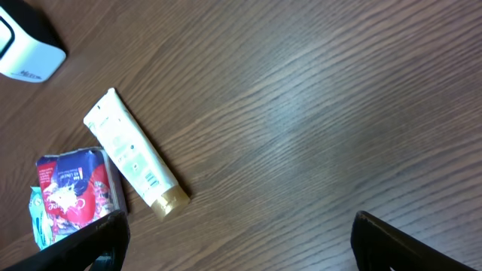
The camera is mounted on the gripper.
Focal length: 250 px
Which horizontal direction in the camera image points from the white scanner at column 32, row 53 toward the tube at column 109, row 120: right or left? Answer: Right.
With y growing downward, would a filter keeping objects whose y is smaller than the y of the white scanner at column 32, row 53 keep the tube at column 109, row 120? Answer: No.
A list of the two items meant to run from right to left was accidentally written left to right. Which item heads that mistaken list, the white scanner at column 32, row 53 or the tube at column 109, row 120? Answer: The white scanner.
